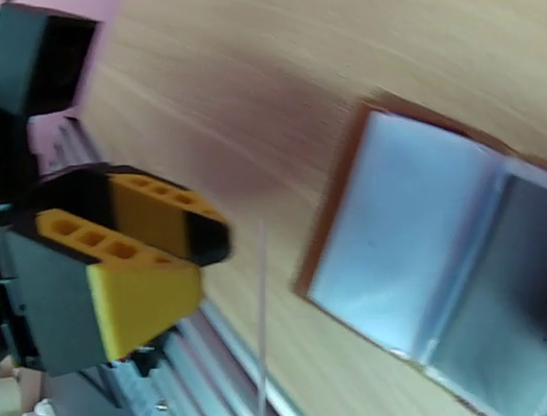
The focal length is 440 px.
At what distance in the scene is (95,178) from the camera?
19.4 centimetres

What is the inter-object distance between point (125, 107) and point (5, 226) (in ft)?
1.052

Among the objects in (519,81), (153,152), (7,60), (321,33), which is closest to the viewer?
(7,60)

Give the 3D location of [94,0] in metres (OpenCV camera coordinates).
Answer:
(-0.245, -0.296, 0.523)

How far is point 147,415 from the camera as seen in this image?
0.341 m

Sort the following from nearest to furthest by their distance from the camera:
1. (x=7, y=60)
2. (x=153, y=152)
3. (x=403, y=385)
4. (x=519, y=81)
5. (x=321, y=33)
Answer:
(x=7, y=60)
(x=519, y=81)
(x=403, y=385)
(x=321, y=33)
(x=153, y=152)

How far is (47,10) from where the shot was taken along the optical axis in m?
0.138

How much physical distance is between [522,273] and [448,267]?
0.033 metres

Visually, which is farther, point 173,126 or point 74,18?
point 173,126

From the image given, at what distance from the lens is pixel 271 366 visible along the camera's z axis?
0.249m

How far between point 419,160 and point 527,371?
9.9 centimetres

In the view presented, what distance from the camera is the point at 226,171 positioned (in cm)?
29.5

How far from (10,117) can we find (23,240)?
2.42 inches

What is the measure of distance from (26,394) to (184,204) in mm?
585

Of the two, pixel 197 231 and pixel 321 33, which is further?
pixel 321 33

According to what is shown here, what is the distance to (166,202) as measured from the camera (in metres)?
0.191

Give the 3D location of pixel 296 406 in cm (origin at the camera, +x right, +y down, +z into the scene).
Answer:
(1.4, 11.2, 23.2)

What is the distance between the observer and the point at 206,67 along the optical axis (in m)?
0.325

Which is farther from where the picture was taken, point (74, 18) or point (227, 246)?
point (227, 246)

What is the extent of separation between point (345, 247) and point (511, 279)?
80 millimetres

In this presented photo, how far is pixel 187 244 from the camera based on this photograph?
0.195 meters

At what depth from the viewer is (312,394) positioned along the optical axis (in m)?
0.225

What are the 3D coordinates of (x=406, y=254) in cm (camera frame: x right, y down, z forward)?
(5.7, 1.9, 18.1)
